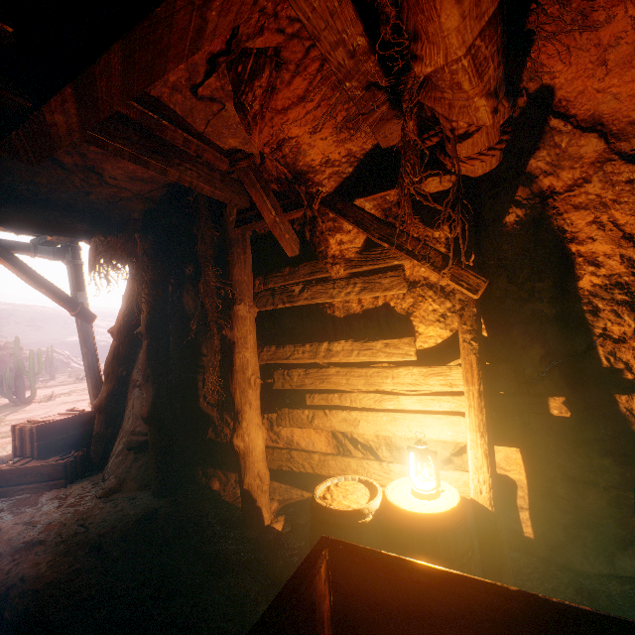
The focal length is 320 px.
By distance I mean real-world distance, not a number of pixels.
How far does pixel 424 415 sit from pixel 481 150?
2.37 m

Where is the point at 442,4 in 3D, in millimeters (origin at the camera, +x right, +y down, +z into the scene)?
(463, -1164, 1181)

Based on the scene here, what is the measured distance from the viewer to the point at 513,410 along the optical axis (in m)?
2.84

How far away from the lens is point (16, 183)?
347 cm

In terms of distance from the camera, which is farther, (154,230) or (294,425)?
(154,230)

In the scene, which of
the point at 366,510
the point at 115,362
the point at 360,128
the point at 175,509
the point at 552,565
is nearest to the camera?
the point at 366,510

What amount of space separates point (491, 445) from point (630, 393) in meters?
1.22

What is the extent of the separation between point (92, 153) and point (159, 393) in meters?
3.36

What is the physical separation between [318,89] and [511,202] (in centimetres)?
184

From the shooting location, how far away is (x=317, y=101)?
2547 mm

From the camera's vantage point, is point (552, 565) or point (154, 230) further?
point (154, 230)

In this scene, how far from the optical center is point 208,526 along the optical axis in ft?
12.6

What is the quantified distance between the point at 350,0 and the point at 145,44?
108 centimetres

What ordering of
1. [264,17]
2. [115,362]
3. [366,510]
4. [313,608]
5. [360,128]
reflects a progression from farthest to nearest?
[115,362], [360,128], [366,510], [264,17], [313,608]

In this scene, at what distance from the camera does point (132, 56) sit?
170 cm

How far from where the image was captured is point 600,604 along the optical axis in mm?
2705

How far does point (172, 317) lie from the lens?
523 cm

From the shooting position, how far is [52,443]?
18.5ft

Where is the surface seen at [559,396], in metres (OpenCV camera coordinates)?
(2.06, 0.67, 2.70)

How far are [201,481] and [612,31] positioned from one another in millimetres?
6649

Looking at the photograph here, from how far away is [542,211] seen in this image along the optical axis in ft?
9.14

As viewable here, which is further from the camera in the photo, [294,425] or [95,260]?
[95,260]

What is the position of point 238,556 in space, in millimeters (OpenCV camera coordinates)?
(-836, 2528, 3363)
